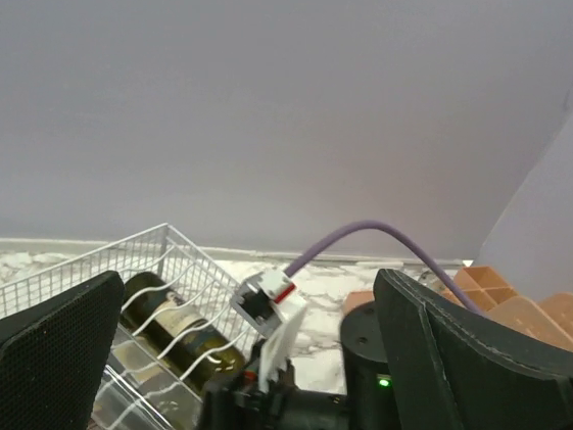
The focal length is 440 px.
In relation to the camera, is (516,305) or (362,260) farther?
(362,260)

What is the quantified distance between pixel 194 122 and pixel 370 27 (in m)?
0.307

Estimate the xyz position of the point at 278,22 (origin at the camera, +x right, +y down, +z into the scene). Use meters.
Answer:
(-0.012, -0.278, 0.643)

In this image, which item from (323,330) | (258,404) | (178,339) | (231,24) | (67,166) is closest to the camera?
(258,404)

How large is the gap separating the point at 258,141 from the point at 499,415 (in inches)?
27.58

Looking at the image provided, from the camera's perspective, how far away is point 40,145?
0.653 meters

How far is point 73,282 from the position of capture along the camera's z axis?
682 mm

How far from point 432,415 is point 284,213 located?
2.485ft

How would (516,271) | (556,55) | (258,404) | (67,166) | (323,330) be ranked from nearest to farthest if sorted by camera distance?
(258,404) → (67,166) → (323,330) → (556,55) → (516,271)

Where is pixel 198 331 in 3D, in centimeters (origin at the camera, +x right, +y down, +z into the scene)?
(-11.4, 15.1, 56.8)

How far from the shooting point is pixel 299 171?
808 mm

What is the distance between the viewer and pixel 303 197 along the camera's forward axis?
846 mm

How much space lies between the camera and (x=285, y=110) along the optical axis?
0.731 m

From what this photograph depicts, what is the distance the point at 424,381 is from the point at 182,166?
677 millimetres

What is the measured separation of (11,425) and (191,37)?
621 mm

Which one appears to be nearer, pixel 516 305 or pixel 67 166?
pixel 67 166

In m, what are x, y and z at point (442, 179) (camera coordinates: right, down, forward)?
(0.318, -0.073, 0.914)

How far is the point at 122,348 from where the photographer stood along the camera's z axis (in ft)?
1.677

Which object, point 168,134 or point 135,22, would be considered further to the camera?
point 168,134

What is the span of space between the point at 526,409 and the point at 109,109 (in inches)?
26.95

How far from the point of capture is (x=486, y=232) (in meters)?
1.052

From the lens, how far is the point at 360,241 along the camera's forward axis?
0.951m

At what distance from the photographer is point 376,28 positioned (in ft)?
2.253
